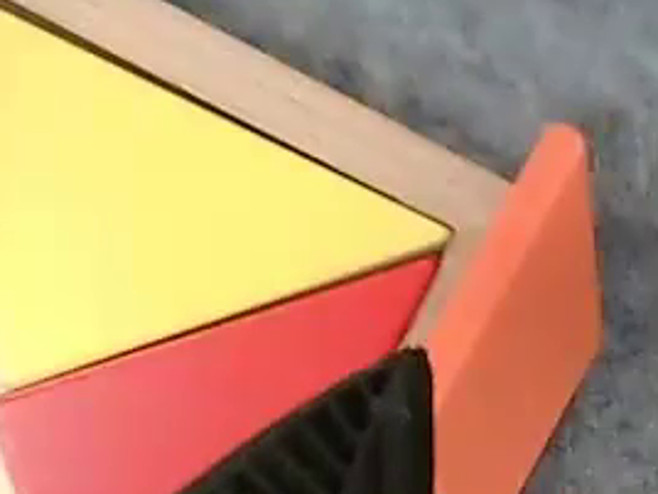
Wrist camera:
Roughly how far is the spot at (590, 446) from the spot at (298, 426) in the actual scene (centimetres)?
around 7.8 centimetres
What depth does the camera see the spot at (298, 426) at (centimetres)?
around 11.4 centimetres
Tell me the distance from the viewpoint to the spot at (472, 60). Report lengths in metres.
around 0.174 metres
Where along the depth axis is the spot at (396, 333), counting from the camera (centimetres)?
around 16.7 centimetres
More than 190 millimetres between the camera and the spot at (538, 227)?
nope
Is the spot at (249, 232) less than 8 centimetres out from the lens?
nope
